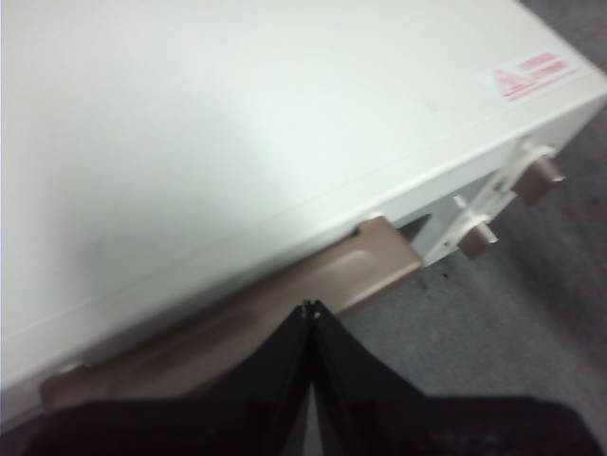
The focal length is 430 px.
[request] Q: lateral offset of the beige bar handle located at (284, 304) from the end effector's fingertips. Report lengths in cm. No need to be exact.
[reply] left 1 cm
[request] how far to the red warning label located at (528, 74) from gripper tips in each direction
(a) left 10 cm, up 7 cm and forward 11 cm
(b) right 10 cm, down 7 cm and forward 11 cm
(c) right 10 cm, up 7 cm and forward 11 cm
(d) left 10 cm, down 7 cm and forward 11 cm
[reply] c
[request] gripper pushed 5 cm where it points... still short of the beige bar handle located at (284, 304)?
(a) Yes
(b) No
[reply] b
